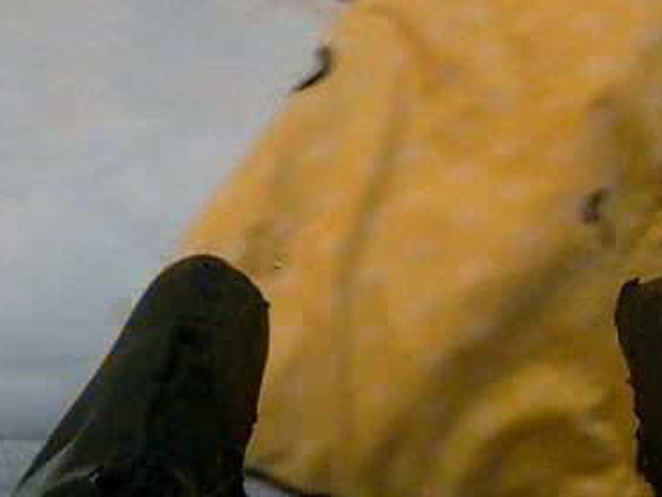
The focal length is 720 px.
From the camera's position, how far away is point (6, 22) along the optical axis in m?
0.500

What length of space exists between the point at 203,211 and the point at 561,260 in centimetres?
16.6

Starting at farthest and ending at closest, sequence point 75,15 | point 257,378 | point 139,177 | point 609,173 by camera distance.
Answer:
1. point 75,15
2. point 139,177
3. point 609,173
4. point 257,378

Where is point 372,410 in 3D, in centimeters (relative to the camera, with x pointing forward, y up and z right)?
(31.4, -7.0, 1.8)

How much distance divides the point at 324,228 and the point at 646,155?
14.5 cm

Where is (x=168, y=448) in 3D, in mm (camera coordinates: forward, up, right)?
(68, -18, -15)

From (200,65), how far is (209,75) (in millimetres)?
14

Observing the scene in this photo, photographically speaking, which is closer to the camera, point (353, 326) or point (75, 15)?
point (353, 326)

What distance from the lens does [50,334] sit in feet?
1.077

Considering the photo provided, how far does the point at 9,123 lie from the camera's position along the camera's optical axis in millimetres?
413

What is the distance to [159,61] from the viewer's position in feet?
1.495

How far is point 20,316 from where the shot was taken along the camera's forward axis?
1.084 feet

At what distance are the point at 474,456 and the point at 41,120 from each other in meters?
0.293

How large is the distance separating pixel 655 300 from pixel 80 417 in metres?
0.072

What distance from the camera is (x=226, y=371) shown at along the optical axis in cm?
8.5

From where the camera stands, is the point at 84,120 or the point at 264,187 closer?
the point at 264,187

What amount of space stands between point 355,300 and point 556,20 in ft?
0.526

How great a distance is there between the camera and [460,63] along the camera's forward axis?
346 millimetres

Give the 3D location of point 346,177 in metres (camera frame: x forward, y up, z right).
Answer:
(0.337, 0.033, 0.007)

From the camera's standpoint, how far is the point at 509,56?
0.335m

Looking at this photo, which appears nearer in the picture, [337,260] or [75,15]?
[337,260]

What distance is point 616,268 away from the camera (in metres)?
0.310

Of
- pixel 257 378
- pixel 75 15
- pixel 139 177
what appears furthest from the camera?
pixel 75 15
